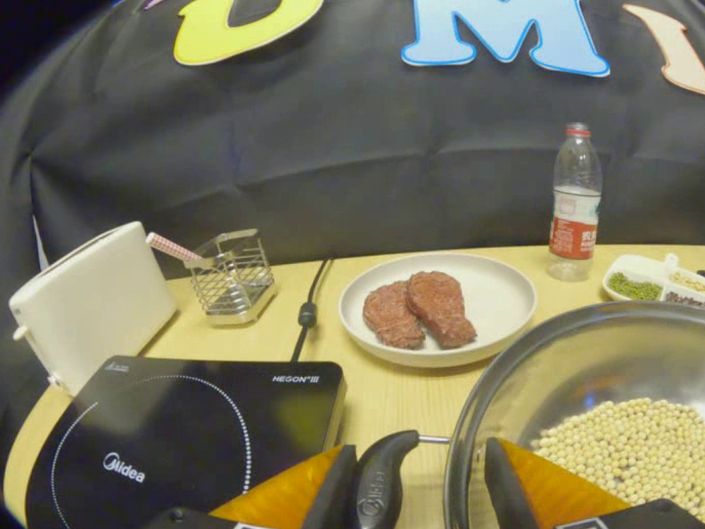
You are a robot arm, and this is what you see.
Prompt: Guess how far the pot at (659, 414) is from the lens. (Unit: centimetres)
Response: I'd estimate 13.2cm.

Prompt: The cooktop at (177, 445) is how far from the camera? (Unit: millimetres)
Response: Approximately 161mm.

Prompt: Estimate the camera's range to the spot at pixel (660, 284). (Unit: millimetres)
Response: Depth: 282mm.

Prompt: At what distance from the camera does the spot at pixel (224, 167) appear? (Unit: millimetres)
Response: 530mm.

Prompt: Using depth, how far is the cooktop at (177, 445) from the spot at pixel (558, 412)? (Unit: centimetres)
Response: I get 25.8cm.

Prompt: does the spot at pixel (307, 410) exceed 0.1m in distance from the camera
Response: yes

